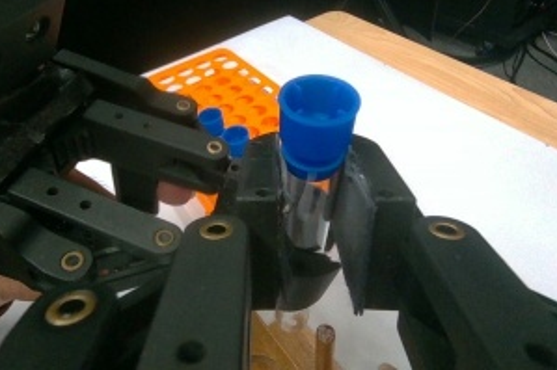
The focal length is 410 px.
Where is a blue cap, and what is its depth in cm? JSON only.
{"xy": [319, 97], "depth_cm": 7.3}
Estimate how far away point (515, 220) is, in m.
0.313
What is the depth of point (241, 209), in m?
0.073
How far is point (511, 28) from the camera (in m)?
1.517
